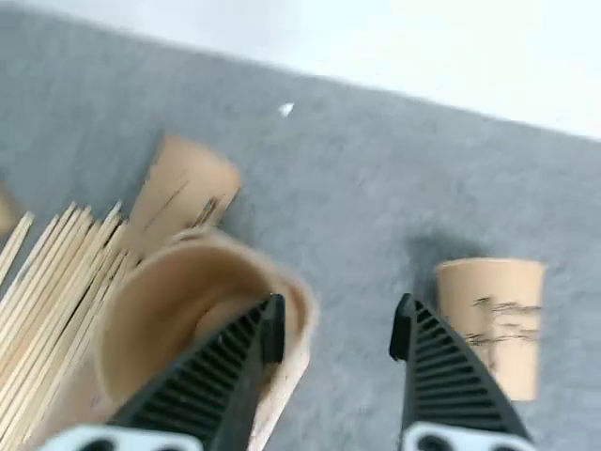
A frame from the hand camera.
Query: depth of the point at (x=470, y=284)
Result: Roughly 28.4 centimeters from the viewpoint.
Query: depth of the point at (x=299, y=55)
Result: Roughly 40.6 centimeters from the viewpoint.
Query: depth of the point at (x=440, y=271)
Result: Roughly 31.0 centimeters from the viewpoint.
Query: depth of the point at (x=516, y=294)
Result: Roughly 27.2 centimeters from the viewpoint.
